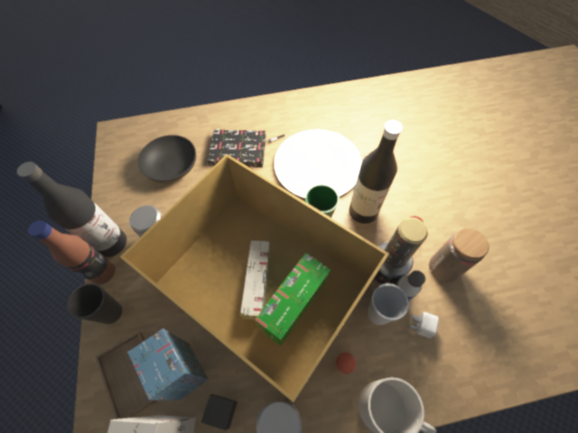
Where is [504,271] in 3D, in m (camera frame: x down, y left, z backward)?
(0.126, -0.498, -0.785)

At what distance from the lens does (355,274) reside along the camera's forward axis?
78.3 centimetres

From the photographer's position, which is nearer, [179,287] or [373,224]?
[179,287]

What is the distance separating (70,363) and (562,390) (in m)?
1.746

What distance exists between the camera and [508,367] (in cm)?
68.7

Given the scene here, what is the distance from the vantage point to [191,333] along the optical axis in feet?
2.392

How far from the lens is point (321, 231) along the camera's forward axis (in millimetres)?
729

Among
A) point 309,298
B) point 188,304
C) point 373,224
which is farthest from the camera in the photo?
point 373,224

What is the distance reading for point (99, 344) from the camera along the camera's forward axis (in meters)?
0.721

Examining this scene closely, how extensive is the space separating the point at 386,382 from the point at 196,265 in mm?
479

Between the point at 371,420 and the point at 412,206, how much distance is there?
1.677 ft

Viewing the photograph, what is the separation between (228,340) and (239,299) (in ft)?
0.288

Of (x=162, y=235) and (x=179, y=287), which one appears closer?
(x=162, y=235)

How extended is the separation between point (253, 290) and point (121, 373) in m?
0.311

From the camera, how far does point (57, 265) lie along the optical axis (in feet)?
5.666

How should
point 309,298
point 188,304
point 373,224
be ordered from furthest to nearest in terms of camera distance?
point 373,224 → point 188,304 → point 309,298

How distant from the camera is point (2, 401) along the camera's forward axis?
143.5 centimetres

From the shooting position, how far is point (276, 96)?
1073mm

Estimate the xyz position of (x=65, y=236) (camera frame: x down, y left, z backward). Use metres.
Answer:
(0.039, 0.427, -0.650)

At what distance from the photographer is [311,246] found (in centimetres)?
81.9

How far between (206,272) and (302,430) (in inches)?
14.99

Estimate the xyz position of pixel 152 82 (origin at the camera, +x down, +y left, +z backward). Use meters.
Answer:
(-0.937, 0.956, -2.375)

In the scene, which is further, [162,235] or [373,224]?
[373,224]
